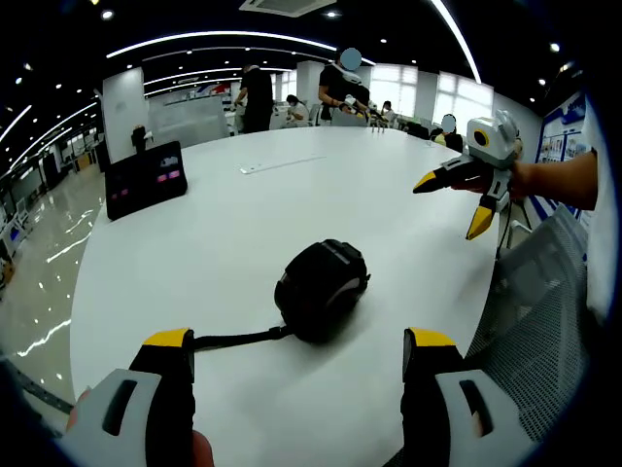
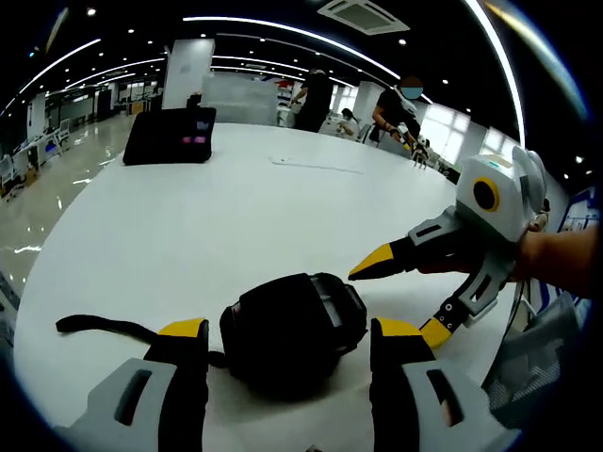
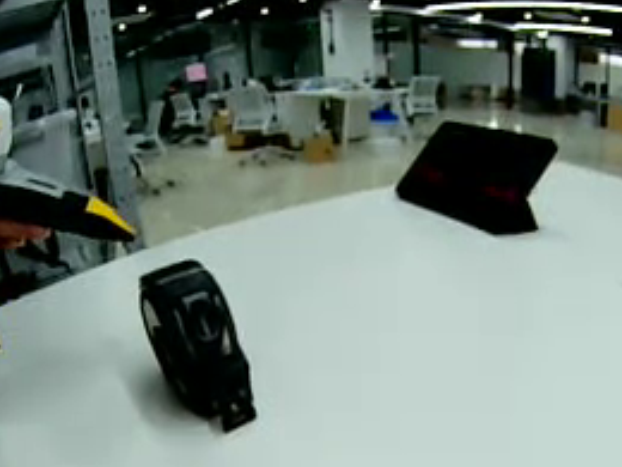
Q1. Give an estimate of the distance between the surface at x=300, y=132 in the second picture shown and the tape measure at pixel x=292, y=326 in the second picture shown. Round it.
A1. 107 centimeters.

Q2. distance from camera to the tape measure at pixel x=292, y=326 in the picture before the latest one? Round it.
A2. 8 centimeters.

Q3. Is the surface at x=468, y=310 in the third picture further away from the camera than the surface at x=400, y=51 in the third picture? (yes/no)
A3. No.

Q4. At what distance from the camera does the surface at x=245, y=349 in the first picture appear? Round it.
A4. 18 centimeters.

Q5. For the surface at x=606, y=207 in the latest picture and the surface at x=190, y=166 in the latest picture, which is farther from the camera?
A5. The surface at x=190, y=166 in the latest picture.

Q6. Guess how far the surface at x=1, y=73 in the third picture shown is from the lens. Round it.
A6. 174 centimeters.

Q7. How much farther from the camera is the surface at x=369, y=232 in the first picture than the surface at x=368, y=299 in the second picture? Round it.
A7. 13 centimeters.

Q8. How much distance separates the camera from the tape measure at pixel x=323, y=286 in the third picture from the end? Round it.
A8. 15 centimeters.

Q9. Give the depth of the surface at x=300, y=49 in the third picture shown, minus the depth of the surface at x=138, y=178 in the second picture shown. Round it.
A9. 579 centimeters.

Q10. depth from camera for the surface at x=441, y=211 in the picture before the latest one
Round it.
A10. 54 centimeters.

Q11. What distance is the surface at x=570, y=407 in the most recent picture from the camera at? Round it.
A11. 28 centimeters.

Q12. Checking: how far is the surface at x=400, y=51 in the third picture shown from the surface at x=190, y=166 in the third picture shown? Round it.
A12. 303 centimeters.

